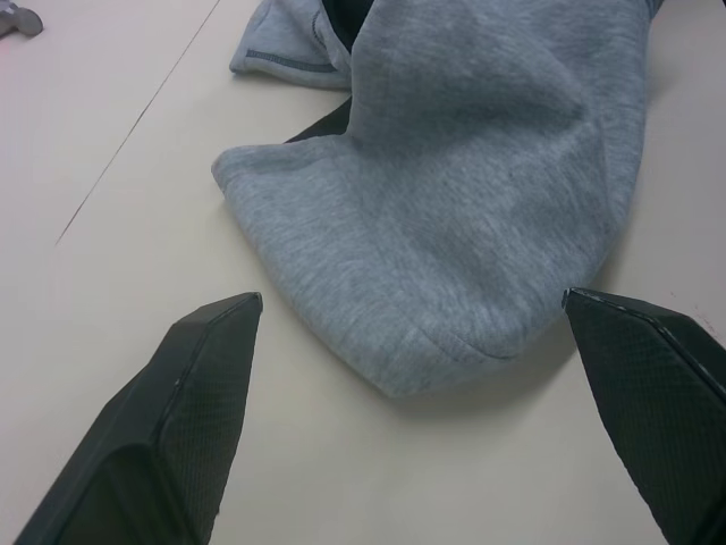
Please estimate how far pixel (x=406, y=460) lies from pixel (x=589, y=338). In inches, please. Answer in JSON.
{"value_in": 3.1}
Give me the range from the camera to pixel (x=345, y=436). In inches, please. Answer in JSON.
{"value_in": 5.9}
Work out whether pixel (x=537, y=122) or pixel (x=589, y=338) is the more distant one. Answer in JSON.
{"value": "pixel (x=537, y=122)"}
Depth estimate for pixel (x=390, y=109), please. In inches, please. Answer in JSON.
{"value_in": 7.0}
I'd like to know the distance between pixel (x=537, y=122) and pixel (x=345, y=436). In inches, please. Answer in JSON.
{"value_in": 5.1}
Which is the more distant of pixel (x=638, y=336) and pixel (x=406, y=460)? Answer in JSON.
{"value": "pixel (x=406, y=460)"}
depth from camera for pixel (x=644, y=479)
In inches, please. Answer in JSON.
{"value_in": 2.9}
